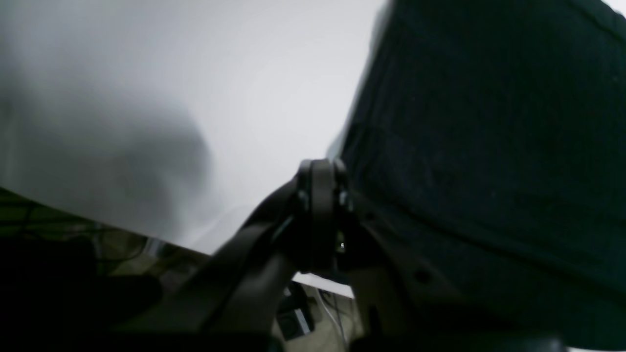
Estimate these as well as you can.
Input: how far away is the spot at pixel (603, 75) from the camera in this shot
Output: 22.3 cm
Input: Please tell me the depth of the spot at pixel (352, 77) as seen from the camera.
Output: 21.8 cm
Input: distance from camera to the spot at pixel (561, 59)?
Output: 22.4 cm
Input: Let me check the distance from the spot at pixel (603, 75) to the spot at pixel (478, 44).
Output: 11.2 cm
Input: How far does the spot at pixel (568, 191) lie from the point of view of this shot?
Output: 21.2 cm
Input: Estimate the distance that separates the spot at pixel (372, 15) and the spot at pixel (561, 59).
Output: 16.7 cm
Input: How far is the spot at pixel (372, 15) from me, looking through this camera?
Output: 22.5 cm
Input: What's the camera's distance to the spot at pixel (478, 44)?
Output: 22.5 cm
